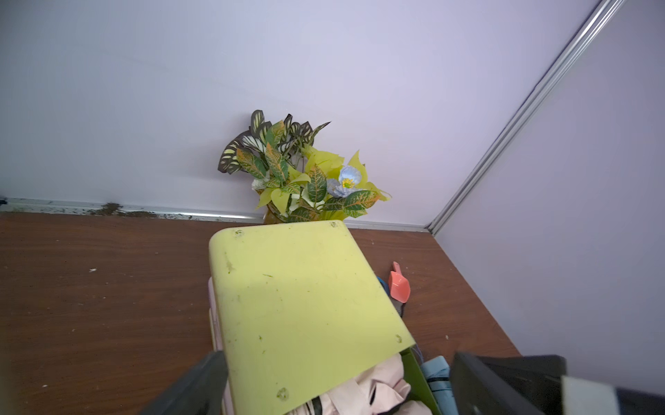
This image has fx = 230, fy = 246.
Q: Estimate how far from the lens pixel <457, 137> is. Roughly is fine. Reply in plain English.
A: Along the camera's viewing axis, pixel <457, 137> is 67 centimetres out.
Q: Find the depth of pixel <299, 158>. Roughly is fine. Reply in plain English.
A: The range from the camera to pixel <299, 158> is 51 centimetres.
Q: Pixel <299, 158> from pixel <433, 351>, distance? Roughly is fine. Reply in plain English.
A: Going straight from pixel <299, 158> to pixel <433, 351> covers 50 centimetres.
